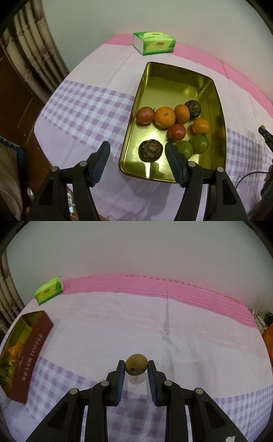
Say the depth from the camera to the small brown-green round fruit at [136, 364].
Around 10.8 cm
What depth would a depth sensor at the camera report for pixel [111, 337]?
Around 19.3 cm
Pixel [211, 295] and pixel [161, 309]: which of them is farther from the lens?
Pixel [211, 295]
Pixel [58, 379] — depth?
Around 13.6 cm
